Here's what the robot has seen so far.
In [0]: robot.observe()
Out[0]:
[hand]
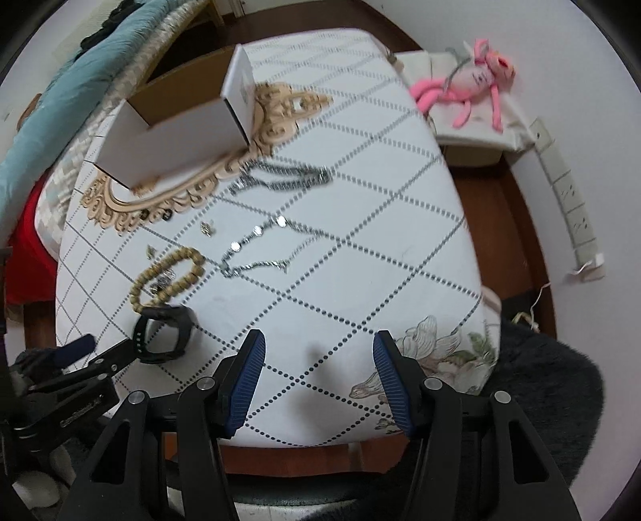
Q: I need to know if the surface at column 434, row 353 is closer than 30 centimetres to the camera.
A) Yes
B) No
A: A) Yes
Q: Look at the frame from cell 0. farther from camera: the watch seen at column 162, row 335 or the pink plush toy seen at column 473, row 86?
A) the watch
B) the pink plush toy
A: B) the pink plush toy
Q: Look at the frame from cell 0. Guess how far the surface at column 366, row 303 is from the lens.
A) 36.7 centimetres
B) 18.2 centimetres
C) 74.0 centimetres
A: B) 18.2 centimetres
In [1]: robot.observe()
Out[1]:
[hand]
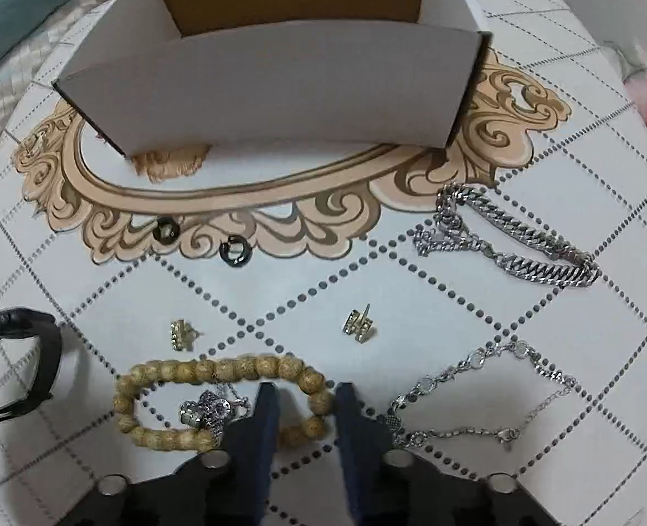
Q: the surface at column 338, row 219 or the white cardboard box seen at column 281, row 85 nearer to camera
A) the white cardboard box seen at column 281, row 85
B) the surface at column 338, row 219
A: A) the white cardboard box seen at column 281, row 85
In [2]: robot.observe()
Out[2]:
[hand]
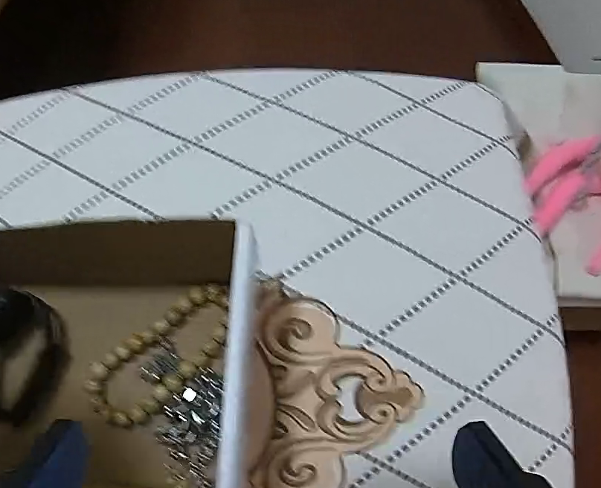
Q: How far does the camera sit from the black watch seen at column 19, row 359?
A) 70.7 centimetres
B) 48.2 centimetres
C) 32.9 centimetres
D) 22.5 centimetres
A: D) 22.5 centimetres
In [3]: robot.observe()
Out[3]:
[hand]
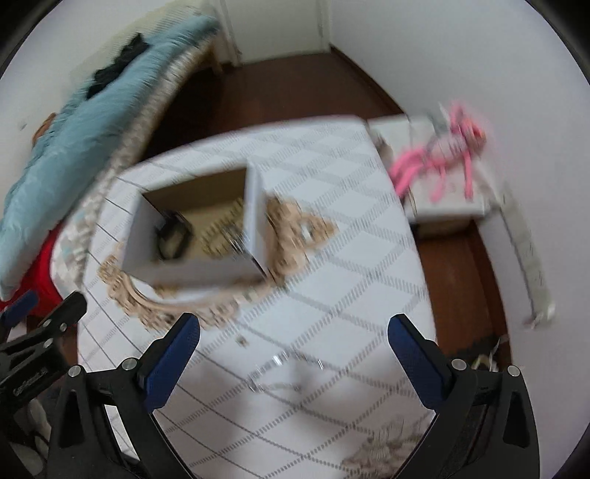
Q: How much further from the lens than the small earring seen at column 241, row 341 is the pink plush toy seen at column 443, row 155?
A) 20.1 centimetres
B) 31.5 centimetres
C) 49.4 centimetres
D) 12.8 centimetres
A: B) 31.5 centimetres
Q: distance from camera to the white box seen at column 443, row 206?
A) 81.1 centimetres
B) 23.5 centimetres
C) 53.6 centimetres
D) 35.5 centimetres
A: C) 53.6 centimetres
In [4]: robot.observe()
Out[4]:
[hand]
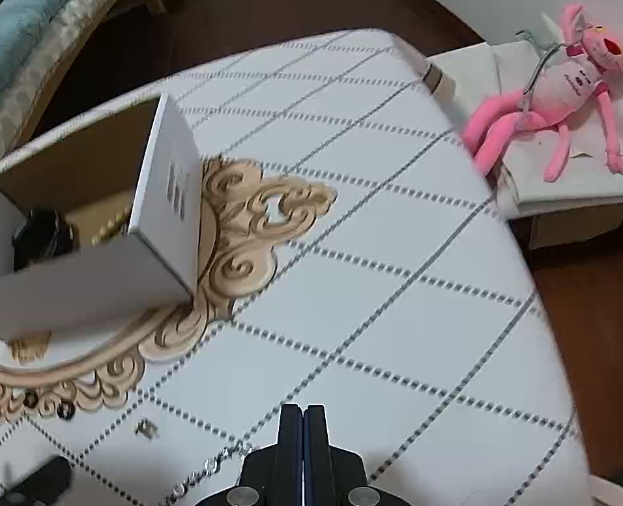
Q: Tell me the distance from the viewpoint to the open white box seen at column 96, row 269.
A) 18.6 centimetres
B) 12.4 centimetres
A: A) 18.6 centimetres
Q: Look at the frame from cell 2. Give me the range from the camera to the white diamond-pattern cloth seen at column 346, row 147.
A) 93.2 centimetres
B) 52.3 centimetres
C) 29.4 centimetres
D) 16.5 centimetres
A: C) 29.4 centimetres
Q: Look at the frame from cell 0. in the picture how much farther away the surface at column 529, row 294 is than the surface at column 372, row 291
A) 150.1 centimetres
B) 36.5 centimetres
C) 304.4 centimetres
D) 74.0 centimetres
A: B) 36.5 centimetres
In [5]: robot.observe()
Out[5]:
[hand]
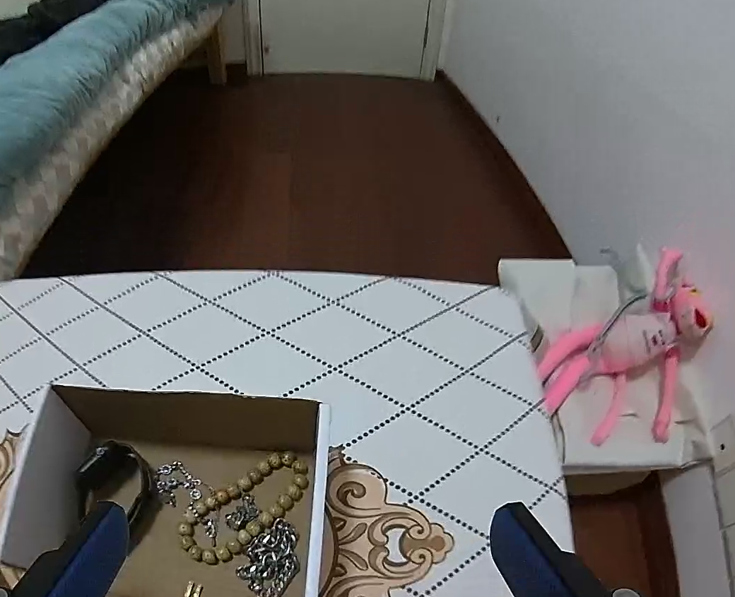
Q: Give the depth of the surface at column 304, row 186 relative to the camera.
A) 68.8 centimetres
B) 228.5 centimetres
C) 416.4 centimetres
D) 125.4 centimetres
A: D) 125.4 centimetres
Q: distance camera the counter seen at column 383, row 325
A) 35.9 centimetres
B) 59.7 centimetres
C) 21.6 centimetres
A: A) 35.9 centimetres
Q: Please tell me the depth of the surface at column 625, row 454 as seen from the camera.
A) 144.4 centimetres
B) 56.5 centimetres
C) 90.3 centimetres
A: B) 56.5 centimetres
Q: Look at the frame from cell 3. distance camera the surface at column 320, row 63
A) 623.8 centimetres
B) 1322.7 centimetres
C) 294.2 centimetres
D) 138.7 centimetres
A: D) 138.7 centimetres
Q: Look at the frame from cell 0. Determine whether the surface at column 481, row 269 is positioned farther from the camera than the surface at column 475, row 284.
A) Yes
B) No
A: A) Yes
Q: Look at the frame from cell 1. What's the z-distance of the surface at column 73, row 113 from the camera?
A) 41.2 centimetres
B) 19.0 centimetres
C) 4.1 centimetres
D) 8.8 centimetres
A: B) 19.0 centimetres
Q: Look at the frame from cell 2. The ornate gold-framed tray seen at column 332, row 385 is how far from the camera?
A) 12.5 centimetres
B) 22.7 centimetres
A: B) 22.7 centimetres
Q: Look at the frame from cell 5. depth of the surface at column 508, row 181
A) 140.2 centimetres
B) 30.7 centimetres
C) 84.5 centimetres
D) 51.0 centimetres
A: A) 140.2 centimetres
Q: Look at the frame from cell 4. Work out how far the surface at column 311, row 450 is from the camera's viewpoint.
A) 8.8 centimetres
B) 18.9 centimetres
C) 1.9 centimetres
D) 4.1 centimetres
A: A) 8.8 centimetres
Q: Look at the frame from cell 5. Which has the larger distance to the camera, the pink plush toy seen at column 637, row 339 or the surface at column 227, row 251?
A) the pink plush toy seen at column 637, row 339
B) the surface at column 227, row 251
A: B) the surface at column 227, row 251
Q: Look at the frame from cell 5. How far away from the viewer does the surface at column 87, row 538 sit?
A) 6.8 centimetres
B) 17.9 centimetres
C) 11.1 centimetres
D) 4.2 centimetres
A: A) 6.8 centimetres
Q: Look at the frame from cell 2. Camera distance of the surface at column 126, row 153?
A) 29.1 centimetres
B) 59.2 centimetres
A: A) 29.1 centimetres
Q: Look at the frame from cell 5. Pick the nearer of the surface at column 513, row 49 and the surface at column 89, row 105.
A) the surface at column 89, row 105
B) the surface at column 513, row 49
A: A) the surface at column 89, row 105
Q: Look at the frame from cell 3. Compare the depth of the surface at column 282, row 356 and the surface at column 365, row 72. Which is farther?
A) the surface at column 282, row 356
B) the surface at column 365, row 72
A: B) the surface at column 365, row 72
